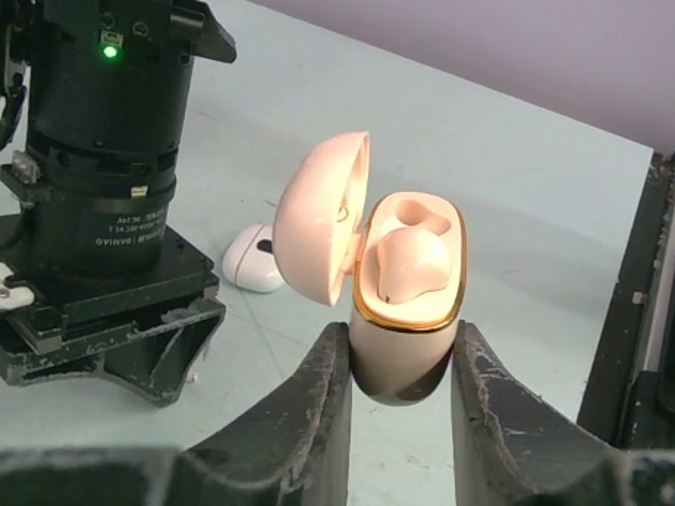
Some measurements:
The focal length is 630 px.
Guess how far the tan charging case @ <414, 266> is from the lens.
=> 0.121 meters.
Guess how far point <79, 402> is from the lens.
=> 0.366 meters.
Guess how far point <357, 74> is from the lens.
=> 0.689 meters.
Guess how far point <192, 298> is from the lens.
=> 0.311 meters.
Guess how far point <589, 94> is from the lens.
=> 0.694 meters.
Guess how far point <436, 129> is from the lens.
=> 0.621 meters.
